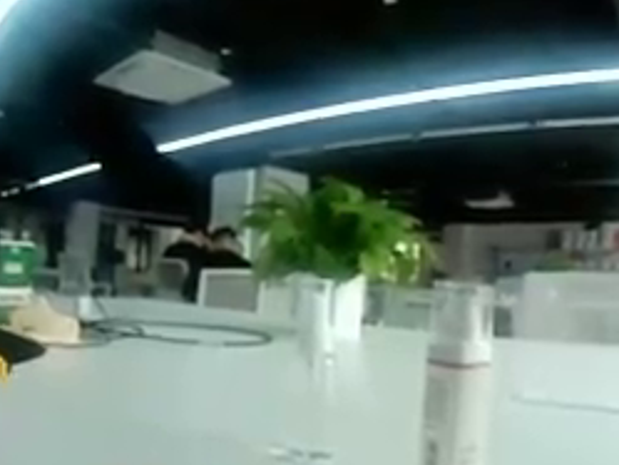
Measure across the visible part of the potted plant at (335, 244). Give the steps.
True span: about 25.0 cm
Opposite edges: (271, 191), (374, 277)
Span in the image = sqrt((374 - 271)^2 + (277 - 191)^2) = 134 px
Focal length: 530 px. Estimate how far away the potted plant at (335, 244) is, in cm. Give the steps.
Depth = focal length * true span / span in the image = 530 * 25.0 / 134 = 98.9 cm
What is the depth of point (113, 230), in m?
5.20
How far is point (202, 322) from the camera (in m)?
1.20
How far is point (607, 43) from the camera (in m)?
3.21
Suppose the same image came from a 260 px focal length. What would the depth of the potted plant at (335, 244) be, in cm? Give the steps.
Depth = focal length * true span / span in the image = 260 * 25.0 / 134 = 48.5 cm
